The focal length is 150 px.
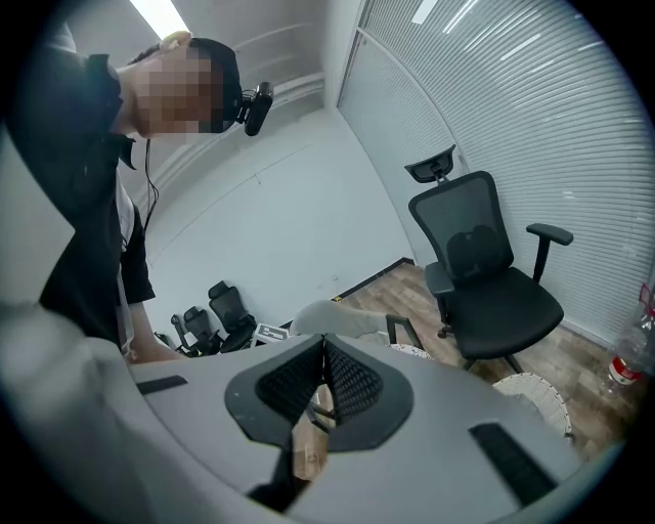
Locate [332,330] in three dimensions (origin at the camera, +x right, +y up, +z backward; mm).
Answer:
(19, -332, -691)

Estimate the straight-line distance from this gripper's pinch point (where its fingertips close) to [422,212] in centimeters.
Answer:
94.6

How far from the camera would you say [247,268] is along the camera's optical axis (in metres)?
2.085

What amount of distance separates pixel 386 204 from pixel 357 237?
2.073 ft

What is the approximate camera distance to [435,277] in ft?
1.694

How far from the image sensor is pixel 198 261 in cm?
198.8

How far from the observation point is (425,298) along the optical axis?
1.401 meters

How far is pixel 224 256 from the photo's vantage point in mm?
2019

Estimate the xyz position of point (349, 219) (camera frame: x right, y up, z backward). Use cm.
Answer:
(29.2, 54.9, -205.5)

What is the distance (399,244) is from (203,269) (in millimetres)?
3038

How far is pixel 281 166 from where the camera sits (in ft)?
6.072

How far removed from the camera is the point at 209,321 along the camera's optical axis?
6.673ft

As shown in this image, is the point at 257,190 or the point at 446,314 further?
the point at 257,190

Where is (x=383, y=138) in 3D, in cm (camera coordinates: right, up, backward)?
(55.9, 122.9, -128.3)

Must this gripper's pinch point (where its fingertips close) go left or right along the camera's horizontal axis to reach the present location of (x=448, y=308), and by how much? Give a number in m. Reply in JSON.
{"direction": "right", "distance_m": 0.623}

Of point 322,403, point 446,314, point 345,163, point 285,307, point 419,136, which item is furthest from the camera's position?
point 285,307

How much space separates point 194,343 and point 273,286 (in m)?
1.558

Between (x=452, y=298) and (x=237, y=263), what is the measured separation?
241.2 centimetres

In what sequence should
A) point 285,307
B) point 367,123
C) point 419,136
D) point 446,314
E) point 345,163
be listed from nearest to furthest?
point 446,314 → point 419,136 → point 367,123 → point 345,163 → point 285,307

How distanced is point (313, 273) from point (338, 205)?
1.011 metres

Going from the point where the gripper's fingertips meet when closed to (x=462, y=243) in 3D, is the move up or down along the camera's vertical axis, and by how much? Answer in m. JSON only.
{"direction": "up", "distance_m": 0.145}

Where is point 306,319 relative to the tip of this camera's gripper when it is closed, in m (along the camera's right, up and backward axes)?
(-0.090, -0.218, -0.561)

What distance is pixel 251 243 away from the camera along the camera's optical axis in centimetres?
202.0

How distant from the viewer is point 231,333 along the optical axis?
1903 mm

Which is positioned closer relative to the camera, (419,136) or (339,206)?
(419,136)

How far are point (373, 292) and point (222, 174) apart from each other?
2696 mm
